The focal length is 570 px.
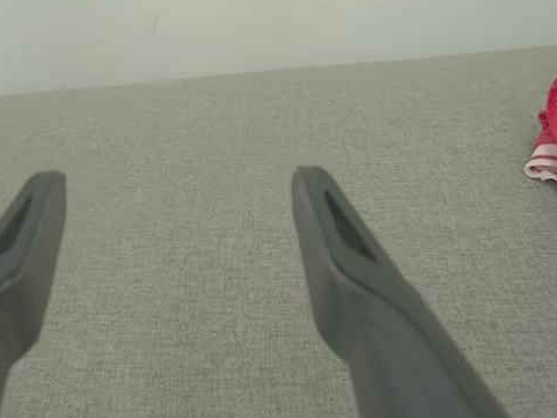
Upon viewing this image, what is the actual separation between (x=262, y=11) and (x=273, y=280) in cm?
39.9

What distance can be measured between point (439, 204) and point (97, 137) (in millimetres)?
221

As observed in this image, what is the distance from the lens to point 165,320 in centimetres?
24.5

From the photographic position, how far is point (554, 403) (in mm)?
217

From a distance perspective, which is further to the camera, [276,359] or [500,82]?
[500,82]

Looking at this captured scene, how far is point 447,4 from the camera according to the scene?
580mm

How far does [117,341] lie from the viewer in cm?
23.8

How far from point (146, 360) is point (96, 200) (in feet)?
0.376

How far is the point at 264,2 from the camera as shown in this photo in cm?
57.6

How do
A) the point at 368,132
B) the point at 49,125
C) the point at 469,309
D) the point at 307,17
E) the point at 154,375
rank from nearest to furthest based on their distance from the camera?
the point at 154,375 → the point at 469,309 → the point at 368,132 → the point at 49,125 → the point at 307,17

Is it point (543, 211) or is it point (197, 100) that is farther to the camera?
point (197, 100)

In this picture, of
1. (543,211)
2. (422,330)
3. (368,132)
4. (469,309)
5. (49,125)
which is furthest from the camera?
(49,125)

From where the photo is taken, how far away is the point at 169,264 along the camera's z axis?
27.0cm

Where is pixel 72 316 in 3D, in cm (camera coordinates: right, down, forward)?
(-9.2, 4.8, 24.7)

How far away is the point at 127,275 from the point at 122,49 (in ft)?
1.338

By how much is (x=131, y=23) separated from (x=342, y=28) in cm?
22.3

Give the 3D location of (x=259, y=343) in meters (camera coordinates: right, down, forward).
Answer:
(-0.008, 0.054, 0.236)

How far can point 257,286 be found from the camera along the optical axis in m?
0.259

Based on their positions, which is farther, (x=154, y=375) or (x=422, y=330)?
(x=154, y=375)

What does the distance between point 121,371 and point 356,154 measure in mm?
182

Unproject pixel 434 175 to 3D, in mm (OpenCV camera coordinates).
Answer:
(83, -19, 320)

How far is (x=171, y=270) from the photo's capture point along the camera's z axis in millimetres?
268

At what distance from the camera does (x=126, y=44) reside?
23.57 inches
